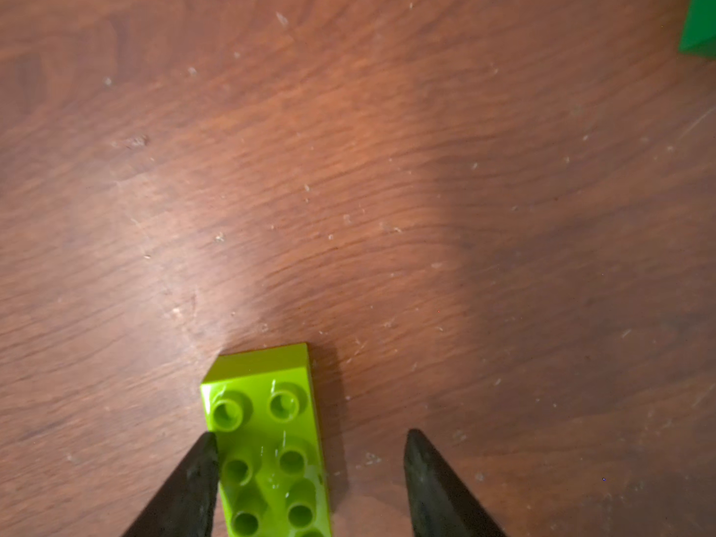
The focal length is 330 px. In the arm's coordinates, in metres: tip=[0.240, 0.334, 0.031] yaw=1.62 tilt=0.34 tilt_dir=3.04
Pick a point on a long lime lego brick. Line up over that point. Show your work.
Long lime lego brick: pixel (267, 459)
Where the gripper would land: (315, 448)
Error right in the picture ≈ -0.014 m
Error up in the picture ≈ -0.002 m
Picture right, in the arm's axes = (cos(yaw), sin(yaw)) = (cos(1.62), sin(1.62)) = (-0.049, 0.999)
Picture up, in the arm's axes = (-sin(yaw), cos(yaw)) = (-0.999, -0.049)
Move = error right × picture right + error up × picture up = -0.014 × (-0.049, 0.999) + (-0.002) × (-0.999, -0.049) = (0.003, -0.014) m
New position = tip + move = (0.240, 0.334) + (0.003, -0.014) = (0.243, 0.320) m
Length of the move = √(0.003² + (-0.014)²) = 0.014 m
Lined up already (within 0.02 m)? 0.014 < 0.02, so yes
